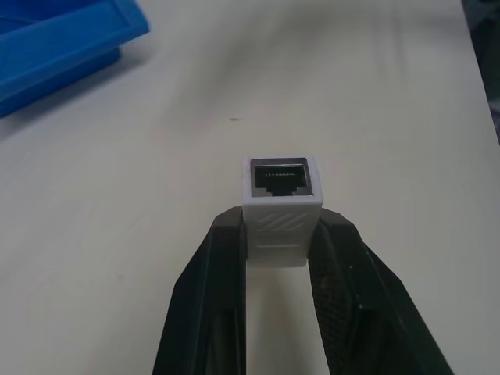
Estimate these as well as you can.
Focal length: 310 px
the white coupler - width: 2 centimetres
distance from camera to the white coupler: 8 centimetres
